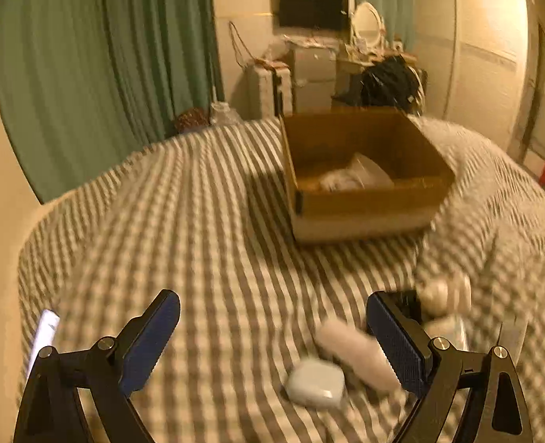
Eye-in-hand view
What's the depth of the small white case at pixel [316, 384] in this frame? [cm] Return JSON. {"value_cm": 16.5}
What's the depth of the open cardboard box at pixel [365, 208] in this frame? [cm] Return JSON. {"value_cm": 25.3}
What's the depth of point [170, 372] in this frame? [cm] Return JSON. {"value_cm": 13.6}
What's the depth of point [233, 128] in this frame? [cm] Return JSON. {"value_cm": 50.7}
What's the depth of point [327, 47] in this frame? [cm] Return JSON. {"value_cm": 158.5}
What's the depth of point [165, 109] in this frame? [cm] Return JSON. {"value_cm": 189.7}
Can you estimate how far point [357, 243] is from the small white case at pixel [316, 384]? [cm] Return JSON. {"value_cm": 19.8}
